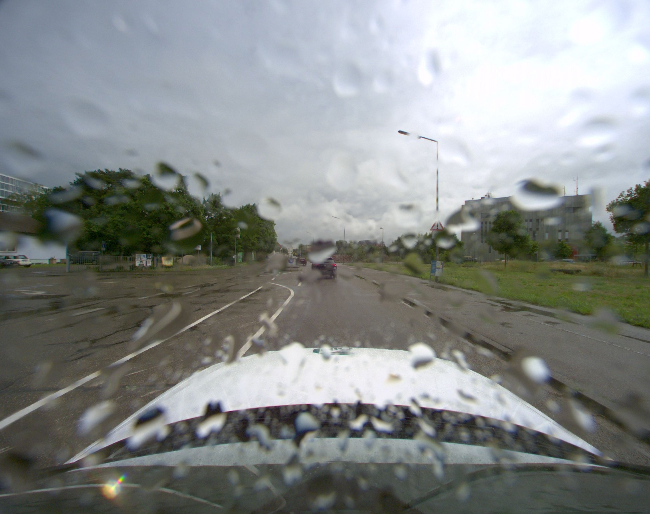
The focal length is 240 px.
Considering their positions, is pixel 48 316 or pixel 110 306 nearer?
pixel 48 316

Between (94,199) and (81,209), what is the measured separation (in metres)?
4.16

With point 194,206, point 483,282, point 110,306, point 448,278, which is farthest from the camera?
point 194,206

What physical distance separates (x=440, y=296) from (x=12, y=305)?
49.0 feet

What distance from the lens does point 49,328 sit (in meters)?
5.63

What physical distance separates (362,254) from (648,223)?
178ft

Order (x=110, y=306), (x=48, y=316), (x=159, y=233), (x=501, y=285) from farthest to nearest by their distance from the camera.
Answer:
(x=159, y=233) → (x=501, y=285) → (x=110, y=306) → (x=48, y=316)

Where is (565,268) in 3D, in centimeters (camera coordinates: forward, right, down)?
(2287, 2218, 123)

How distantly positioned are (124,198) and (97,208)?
39.0 meters

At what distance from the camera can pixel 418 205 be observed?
14.4m

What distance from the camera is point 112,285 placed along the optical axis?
13.7m

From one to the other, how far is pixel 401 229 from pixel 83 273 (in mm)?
25990

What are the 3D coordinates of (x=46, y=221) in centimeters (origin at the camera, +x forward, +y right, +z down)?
(4706, -5477, -643)

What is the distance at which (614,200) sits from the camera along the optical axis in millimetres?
16806

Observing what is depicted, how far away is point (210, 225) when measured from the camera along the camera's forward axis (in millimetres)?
31953

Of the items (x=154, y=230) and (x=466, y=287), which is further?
(x=154, y=230)

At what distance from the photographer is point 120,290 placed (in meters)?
11.7

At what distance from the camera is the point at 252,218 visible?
179ft

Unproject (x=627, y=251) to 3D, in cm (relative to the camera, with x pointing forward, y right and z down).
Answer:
(3032, 3717, -53)

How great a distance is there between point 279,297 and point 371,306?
379 cm

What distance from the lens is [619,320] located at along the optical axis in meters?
5.54

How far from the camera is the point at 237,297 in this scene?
976 centimetres

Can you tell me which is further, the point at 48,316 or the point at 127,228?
the point at 127,228
